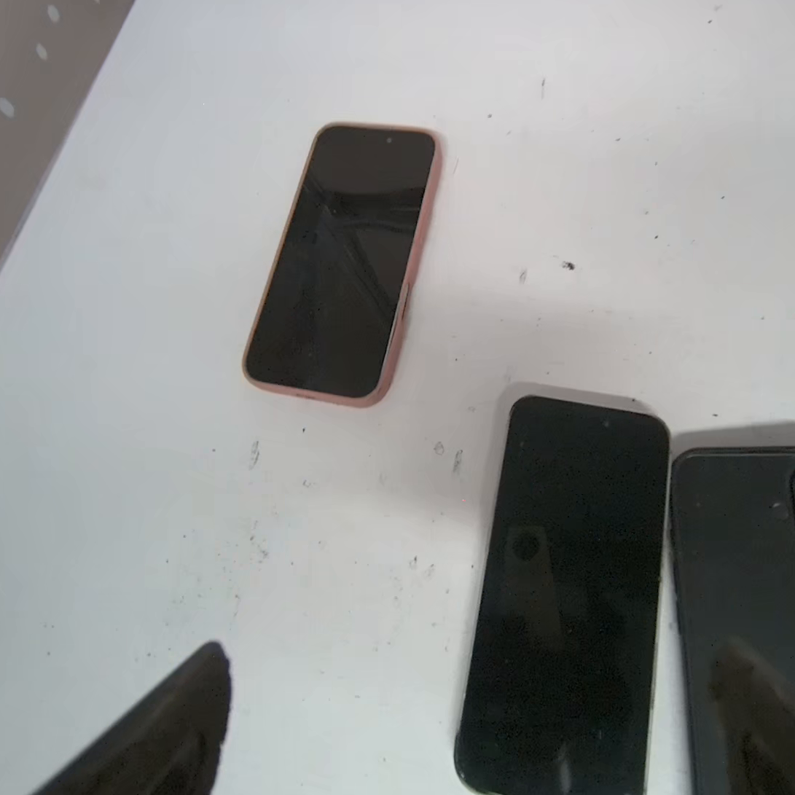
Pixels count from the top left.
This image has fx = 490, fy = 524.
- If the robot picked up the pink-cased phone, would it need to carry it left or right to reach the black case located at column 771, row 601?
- right
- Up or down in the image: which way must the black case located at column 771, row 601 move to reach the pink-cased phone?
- up
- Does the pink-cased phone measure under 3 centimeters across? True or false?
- false
